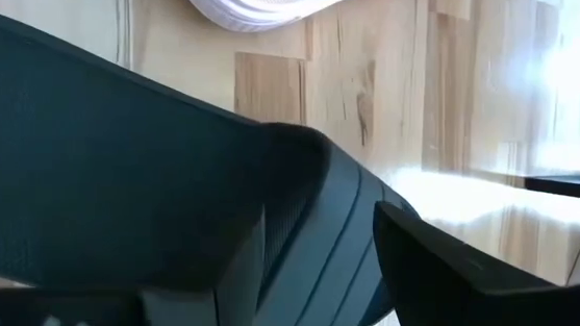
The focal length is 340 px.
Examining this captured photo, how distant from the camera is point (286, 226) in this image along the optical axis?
0.427ft

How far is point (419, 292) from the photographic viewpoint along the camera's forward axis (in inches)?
2.98

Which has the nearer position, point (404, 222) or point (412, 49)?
point (404, 222)

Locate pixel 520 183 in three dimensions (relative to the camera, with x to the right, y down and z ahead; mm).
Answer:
(199, 18, 288)

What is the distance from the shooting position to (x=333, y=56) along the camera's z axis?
0.184 meters

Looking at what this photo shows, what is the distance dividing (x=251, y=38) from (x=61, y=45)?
0.078 metres

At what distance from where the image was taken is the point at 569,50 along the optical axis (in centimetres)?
30.7

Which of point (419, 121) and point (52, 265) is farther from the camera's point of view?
point (419, 121)

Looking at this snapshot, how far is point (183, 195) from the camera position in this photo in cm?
14.5

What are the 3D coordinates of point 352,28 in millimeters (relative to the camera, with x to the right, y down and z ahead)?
(35, -76, 189)

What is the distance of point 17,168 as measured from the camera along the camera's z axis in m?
0.118

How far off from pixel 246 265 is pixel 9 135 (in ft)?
0.331

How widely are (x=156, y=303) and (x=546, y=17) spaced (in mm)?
369

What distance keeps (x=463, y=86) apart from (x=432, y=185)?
7.6 centimetres

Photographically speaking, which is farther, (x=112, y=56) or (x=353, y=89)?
(x=353, y=89)

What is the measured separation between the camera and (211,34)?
0.498ft

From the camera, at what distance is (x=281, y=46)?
0.555 ft
